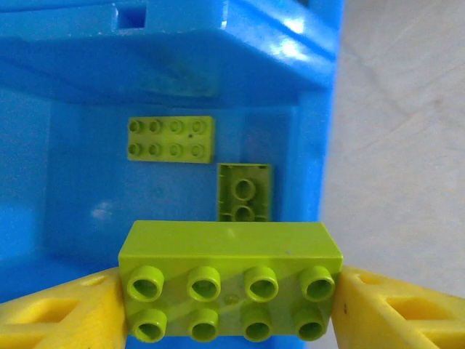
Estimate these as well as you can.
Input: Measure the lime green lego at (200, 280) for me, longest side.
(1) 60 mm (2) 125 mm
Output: 1
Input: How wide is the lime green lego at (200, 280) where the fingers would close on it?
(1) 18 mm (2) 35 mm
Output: 2
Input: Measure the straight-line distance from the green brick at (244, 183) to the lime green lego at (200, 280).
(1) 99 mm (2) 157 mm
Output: 1
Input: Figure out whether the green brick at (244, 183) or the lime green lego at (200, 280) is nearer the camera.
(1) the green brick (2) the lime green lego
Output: 2
